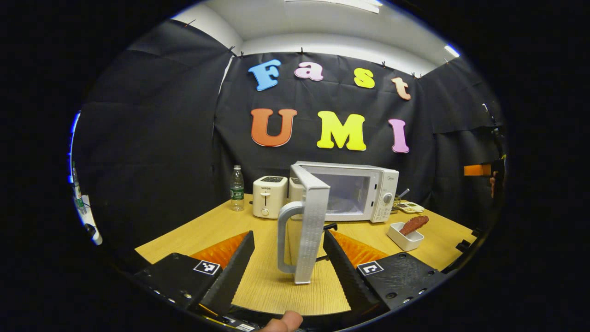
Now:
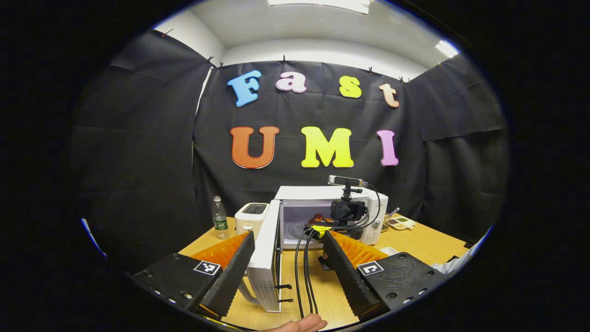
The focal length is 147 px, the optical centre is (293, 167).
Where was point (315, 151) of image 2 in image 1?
[330, 133]
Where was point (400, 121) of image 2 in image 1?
[411, 112]
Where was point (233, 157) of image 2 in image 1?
[252, 136]
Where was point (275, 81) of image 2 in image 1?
[294, 70]
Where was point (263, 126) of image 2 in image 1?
[282, 108]
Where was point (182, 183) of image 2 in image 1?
[200, 158]
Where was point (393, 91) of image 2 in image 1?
[405, 85]
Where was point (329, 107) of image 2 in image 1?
[344, 95]
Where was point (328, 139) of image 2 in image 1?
[342, 123]
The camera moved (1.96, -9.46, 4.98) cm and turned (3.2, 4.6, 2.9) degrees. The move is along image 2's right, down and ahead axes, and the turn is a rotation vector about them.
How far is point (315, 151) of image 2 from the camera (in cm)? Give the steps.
In image 1: (330, 133)
Lens distortion: too large to triangulate
Depth by eye ≈ 90.3 cm
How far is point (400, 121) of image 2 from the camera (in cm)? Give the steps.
In image 1: (411, 112)
Lens distortion: too large to triangulate
Depth by eye ≈ 90.3 cm
